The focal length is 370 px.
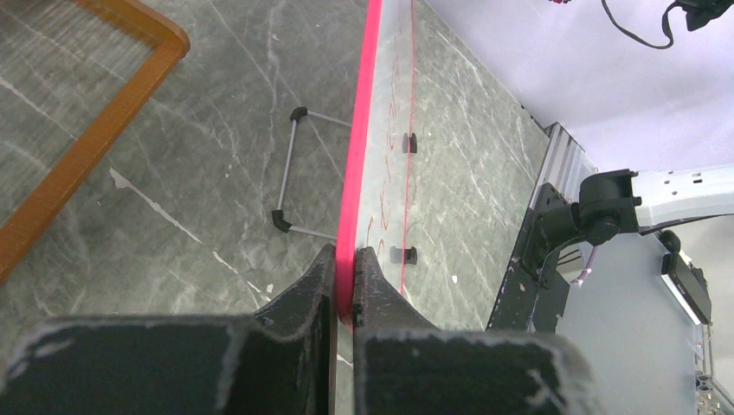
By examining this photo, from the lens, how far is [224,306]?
1.094 feet

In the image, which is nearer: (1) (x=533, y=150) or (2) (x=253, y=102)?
(2) (x=253, y=102)

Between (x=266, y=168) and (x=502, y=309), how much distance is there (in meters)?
0.363

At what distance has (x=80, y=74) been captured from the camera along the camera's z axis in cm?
33.6

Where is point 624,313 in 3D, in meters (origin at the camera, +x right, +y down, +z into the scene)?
(0.471, 0.188, 0.672)

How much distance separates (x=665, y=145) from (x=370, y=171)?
804 millimetres

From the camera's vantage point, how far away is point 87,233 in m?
0.299

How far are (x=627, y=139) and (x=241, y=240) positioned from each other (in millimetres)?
763

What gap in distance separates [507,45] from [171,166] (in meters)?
0.655

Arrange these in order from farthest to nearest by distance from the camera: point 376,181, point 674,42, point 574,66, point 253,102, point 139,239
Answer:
1. point 574,66
2. point 674,42
3. point 253,102
4. point 139,239
5. point 376,181

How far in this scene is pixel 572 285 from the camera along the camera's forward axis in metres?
0.612

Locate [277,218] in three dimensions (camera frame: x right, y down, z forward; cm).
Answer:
(-9.0, 0.8, 38.1)

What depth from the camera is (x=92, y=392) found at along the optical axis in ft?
0.100

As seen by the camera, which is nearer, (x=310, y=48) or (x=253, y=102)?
(x=253, y=102)

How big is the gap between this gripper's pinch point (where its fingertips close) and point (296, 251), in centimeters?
24.7

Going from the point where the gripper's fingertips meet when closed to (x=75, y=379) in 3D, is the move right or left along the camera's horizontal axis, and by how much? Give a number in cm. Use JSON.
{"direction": "left", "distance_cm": 1.8}

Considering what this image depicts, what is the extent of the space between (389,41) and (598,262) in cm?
66.4

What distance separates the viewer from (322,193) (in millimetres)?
424

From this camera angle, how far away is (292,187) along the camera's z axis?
408mm

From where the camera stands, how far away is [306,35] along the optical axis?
49.4 cm

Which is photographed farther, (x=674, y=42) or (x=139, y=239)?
(x=674, y=42)

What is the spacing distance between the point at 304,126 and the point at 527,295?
1.303ft

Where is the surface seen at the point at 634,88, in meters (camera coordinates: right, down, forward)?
(0.485, -0.220, 0.668)

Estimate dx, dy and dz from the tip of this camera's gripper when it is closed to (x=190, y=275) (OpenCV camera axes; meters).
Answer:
(-0.148, 0.040, 0.178)

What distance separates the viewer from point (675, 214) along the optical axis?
1.514 ft

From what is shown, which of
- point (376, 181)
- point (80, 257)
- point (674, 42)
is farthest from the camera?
point (674, 42)

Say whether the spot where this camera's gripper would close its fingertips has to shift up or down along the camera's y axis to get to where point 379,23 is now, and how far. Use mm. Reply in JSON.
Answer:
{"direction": "up", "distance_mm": 101}
